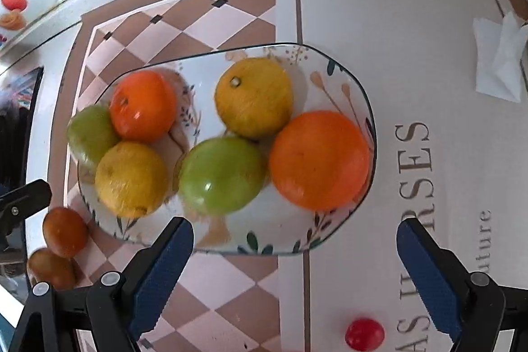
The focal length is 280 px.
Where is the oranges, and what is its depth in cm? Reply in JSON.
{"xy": [319, 159], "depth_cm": 15.9}
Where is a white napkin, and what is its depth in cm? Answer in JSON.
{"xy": [501, 59], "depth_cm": 19.0}
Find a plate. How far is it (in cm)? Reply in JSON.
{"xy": [343, 81], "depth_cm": 20.2}
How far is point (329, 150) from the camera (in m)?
0.159
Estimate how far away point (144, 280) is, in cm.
6.9
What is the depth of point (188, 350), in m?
0.202
